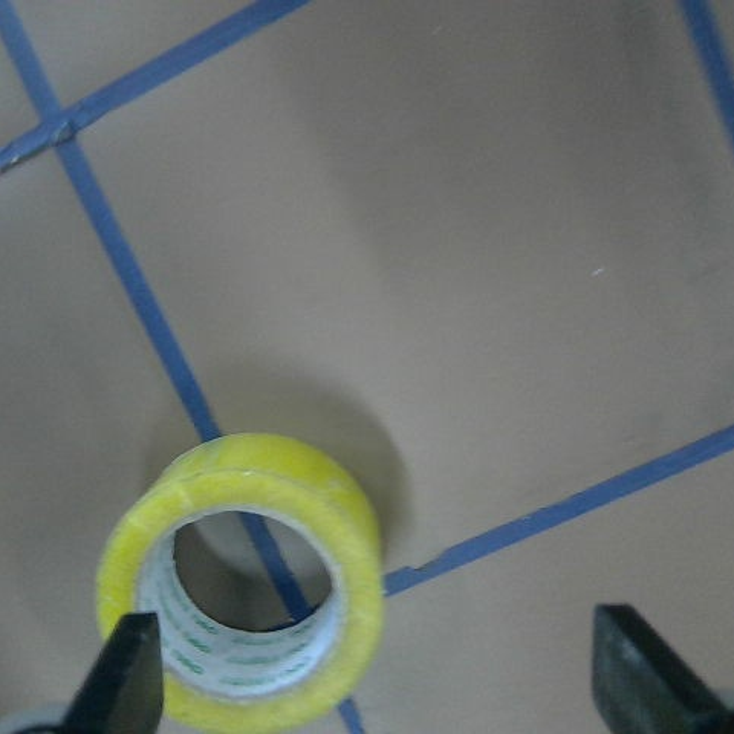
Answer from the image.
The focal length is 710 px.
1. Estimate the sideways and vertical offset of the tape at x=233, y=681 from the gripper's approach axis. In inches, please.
Move 1.9 inches left and 3.3 inches down.
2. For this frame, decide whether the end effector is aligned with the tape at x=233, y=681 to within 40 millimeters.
No
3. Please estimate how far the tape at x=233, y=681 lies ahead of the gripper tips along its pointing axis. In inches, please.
About 4.7 inches along the axis.
